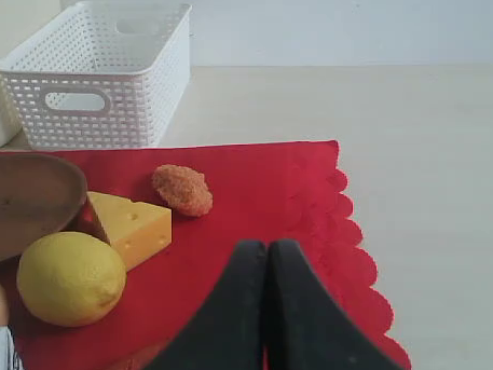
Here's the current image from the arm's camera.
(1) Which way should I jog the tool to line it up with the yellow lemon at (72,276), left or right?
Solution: Looks like left.
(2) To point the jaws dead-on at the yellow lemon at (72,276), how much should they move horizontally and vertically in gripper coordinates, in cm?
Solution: Move the gripper 11.1 cm left and 11.5 cm down.
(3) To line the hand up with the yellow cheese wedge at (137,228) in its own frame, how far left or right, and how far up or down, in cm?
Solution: You'd move 8.6 cm left and 12.0 cm down.
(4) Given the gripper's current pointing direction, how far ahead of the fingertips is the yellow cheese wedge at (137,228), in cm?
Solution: Something like 22.4 cm.
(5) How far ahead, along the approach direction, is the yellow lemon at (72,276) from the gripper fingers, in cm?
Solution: 16.3 cm more.
